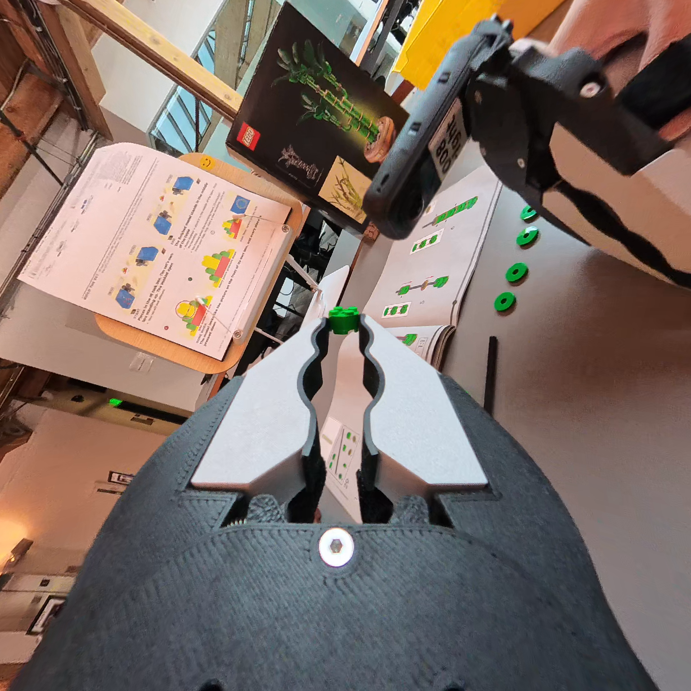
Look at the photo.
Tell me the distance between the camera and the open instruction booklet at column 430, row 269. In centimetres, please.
32.4 centimetres
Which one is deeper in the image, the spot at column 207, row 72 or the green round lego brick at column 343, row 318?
the spot at column 207, row 72
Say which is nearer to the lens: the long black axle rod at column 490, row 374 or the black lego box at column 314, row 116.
the long black axle rod
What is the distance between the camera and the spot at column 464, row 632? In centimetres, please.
4.1 centimetres
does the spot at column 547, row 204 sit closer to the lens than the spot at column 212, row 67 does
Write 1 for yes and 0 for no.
1
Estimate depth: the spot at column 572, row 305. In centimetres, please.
18.0 centimetres
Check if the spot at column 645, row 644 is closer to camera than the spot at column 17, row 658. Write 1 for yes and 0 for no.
1
